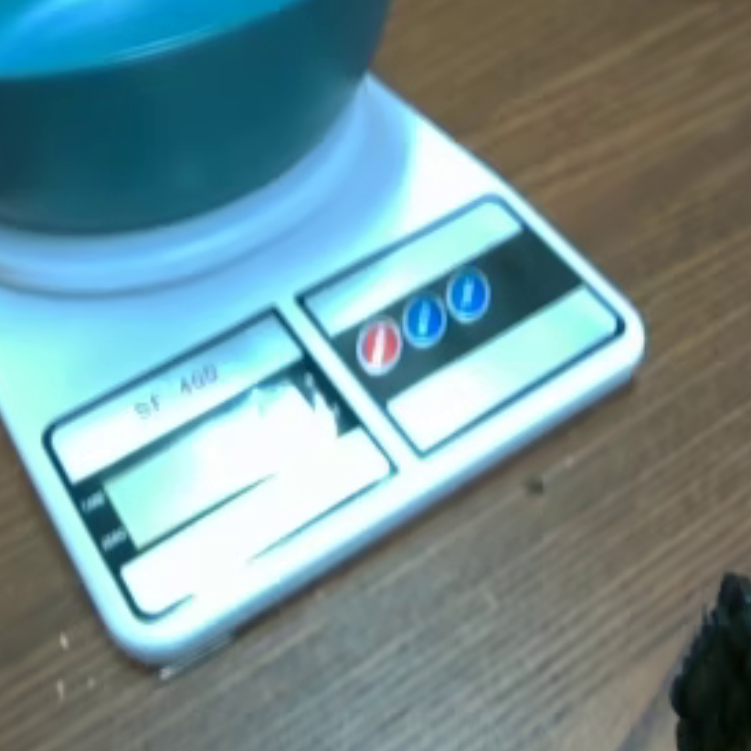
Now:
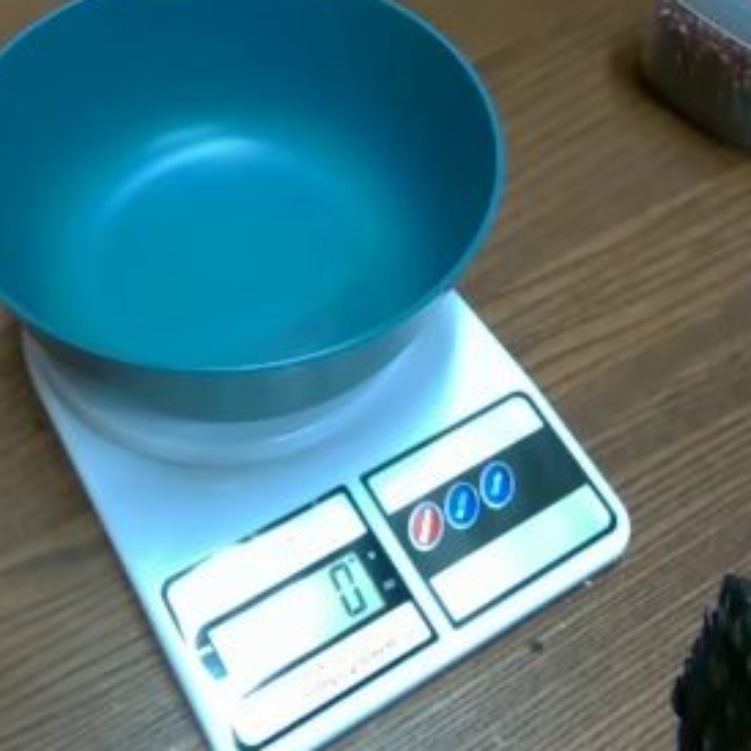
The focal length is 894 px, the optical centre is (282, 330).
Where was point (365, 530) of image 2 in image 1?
[302, 354]
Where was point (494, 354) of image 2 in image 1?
[458, 159]
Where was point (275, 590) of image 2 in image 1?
[188, 429]
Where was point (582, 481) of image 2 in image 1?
[575, 283]
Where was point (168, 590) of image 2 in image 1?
[52, 436]
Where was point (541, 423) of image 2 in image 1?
[519, 226]
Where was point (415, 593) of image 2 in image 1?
[366, 420]
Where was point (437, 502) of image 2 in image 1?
[392, 319]
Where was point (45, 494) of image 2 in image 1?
out of view
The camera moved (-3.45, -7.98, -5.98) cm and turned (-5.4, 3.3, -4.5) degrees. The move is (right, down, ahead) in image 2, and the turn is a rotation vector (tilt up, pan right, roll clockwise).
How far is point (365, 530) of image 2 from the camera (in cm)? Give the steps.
Match in image 1: (302, 354)
Lens distortion: small
With the camera's turn undone = (302, 354) rotated by (5.4, -3.3, 4.5) degrees = (252, 269)
Parallax in y = 269 − 530 = -261 px
Pixels from centre = 269 − 330 = -61 px
Depth = (focal length × move down − pixels from centre × move ahead) / parallax = (894 × (-7.98) − (-61) × (-5.98)) / (-261) = (-7134.12 − 364.78) / (-261) = -7498.9 / (-261) = 28.7 cm
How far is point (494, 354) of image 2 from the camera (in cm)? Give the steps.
Match in image 1: (458, 159)
Lens distortion: small
With the camera's turn undone = (458, 159) rotated by (5.4, -3.3, 4.5) degrees = (425, 85)
Parallax in y = 85 − 354 = -269 px
Pixels from centre = 85 − 330 = -245 px
Depth = (focal length × move down − pixels from centre × move ahead) / parallax = (894 × (-7.98) − (-245) × (-5.98)) / (-269) = (-7134.12 − 1465.1) / (-269) = -8599.22 / (-269) = 32.0 cm
